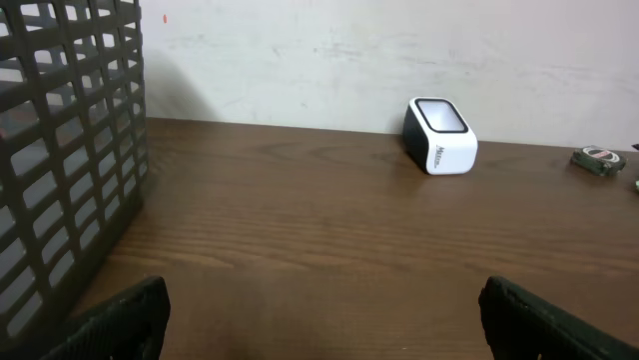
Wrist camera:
Question: how far till the fingertips are even with the scanner at 440,136
Measure in cm. Reply in plain English.
Answer: Measured along the approach axis, the fingertips are short of the scanner at 440,136 by 39.1cm.

Question: Compared with the jaws, is the scanner at 440,136 on the left or the right? Reply in plain English.
Answer: Horizontally, the scanner at 440,136 is offset from the gripper to the right.

